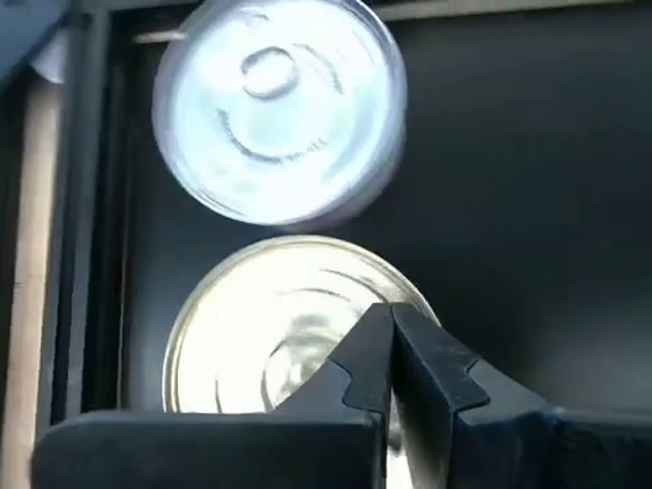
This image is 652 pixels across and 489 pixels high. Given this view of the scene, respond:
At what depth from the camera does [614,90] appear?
144mm

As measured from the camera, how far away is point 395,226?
160mm

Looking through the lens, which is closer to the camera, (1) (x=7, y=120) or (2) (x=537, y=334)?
(2) (x=537, y=334)

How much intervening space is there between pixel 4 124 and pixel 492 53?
19.4 cm

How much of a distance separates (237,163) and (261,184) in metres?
0.011

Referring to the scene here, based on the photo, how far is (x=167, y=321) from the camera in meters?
0.174

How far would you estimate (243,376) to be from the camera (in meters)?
0.123

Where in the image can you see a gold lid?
(272, 326)

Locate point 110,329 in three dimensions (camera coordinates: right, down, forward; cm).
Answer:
(-8.3, 3.3, 17.5)

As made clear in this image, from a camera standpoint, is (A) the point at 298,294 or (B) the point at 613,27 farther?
(B) the point at 613,27

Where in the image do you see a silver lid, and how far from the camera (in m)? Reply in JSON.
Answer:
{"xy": [277, 110], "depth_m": 0.139}

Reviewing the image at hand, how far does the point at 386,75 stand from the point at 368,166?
0.094ft

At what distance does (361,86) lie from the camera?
13.5cm

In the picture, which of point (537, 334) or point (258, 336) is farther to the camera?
point (537, 334)

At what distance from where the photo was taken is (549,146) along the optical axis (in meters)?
0.148

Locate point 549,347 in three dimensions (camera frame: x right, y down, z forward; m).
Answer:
(0.076, 0.035, 0.144)

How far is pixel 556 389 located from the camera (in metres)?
0.142

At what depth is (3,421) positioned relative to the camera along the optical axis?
7.05 inches
